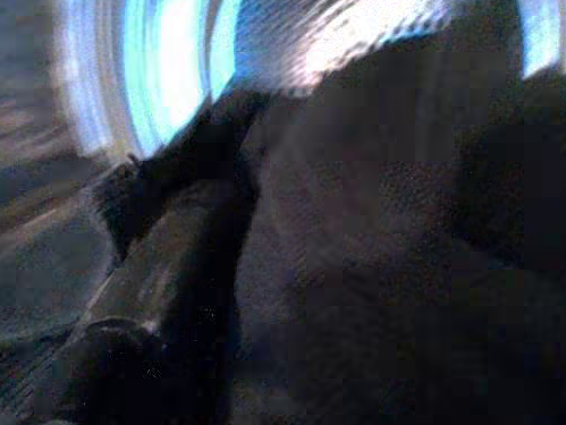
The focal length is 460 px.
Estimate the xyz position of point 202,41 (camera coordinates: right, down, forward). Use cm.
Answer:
(-8.5, -18.2, 48.8)

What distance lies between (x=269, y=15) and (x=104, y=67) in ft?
0.58

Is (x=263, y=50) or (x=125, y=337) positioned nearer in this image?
(x=125, y=337)

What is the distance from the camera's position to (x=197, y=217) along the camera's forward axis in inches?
2.79

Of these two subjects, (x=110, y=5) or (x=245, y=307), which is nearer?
(x=245, y=307)

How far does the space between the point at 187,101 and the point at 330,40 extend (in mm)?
165

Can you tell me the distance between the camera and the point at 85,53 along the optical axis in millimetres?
464

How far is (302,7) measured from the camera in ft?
1.54

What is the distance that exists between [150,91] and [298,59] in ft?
0.53

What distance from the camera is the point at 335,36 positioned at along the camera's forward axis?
466 mm

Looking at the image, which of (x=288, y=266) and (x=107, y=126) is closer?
(x=288, y=266)

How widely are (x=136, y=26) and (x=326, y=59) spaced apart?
19.6 cm

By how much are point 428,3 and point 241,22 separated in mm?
192

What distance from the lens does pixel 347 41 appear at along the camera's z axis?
1.514 ft

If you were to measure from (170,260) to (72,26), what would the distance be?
473 mm

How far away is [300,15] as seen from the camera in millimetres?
473

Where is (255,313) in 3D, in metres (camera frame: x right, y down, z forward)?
(-0.004, 0.014, 0.065)

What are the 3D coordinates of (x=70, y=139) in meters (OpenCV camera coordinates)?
(-0.214, -0.074, 0.472)

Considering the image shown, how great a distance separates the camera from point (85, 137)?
478 mm

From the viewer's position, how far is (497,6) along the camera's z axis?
16.08 inches

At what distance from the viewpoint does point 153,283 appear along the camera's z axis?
61 mm
